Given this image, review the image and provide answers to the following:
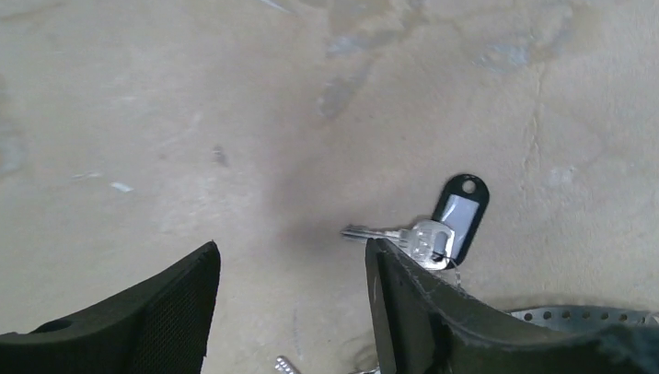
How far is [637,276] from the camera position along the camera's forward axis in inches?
7.82

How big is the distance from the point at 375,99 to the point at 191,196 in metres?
0.101

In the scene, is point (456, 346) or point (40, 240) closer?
point (456, 346)

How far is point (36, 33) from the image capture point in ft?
0.590

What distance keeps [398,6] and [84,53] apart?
0.148m

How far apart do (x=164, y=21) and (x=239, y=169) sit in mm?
76

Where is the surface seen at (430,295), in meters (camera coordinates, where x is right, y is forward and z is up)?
(0.023, 0.092, -0.025)

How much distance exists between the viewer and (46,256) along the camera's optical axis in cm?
20.2

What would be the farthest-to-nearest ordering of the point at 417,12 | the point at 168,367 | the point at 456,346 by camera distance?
the point at 417,12 > the point at 168,367 > the point at 456,346

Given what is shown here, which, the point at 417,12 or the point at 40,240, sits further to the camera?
the point at 40,240

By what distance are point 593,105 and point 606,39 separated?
1.15 inches

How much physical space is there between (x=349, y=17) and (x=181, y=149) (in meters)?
0.100

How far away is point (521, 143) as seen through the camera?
0.612 feet

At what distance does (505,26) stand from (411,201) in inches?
3.53

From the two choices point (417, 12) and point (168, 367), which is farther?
point (417, 12)

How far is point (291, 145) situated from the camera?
0.618ft

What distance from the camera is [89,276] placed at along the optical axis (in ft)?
0.667

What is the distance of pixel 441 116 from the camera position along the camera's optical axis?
0.185 meters

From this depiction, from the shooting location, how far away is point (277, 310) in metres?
0.205

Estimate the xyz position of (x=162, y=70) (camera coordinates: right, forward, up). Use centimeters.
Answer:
(-7.9, 18.2, 5.5)

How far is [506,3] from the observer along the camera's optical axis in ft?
0.573

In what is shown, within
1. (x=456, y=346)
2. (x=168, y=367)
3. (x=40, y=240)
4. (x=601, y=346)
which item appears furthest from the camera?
(x=40, y=240)

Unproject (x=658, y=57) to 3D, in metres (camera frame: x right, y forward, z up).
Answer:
(0.148, 0.178, 0.058)
